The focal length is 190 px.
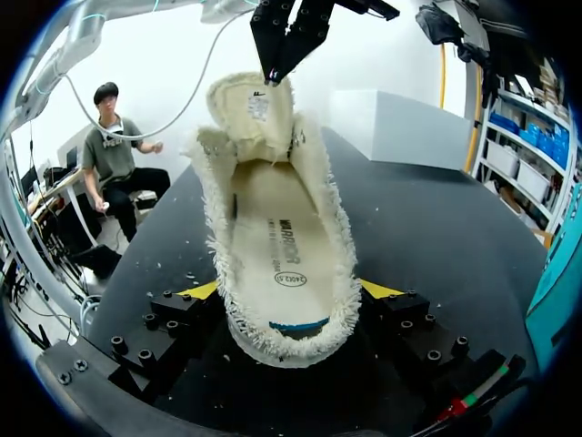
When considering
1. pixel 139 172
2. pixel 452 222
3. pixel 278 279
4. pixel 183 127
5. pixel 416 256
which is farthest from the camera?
pixel 183 127

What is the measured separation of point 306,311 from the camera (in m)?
0.082

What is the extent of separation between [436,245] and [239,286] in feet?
0.610

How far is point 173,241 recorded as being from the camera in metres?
0.165

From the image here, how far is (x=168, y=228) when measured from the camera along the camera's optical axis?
0.182 m

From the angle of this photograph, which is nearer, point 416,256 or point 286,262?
point 286,262

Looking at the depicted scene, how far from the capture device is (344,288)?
0.083 metres

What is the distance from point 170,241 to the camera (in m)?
0.165

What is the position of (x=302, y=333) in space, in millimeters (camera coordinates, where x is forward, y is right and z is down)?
(73, 4, 51)

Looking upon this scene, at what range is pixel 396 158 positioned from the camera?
34.7cm

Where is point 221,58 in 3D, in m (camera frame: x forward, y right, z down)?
(1.055, -0.560, -1.241)

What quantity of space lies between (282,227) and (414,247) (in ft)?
0.422

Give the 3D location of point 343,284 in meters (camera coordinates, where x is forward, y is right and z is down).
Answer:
(0.085, 0.024, 0.032)

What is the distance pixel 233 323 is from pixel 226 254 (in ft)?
0.115

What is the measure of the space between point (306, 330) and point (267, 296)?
26 mm

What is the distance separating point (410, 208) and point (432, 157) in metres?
0.249

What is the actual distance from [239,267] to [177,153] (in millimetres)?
1753

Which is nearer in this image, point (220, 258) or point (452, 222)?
point (220, 258)

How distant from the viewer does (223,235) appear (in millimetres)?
94

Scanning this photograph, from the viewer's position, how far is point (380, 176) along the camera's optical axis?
0.289m

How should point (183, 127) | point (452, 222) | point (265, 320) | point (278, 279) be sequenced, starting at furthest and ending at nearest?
point (183, 127) > point (452, 222) > point (278, 279) > point (265, 320)

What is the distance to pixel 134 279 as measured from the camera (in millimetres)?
123
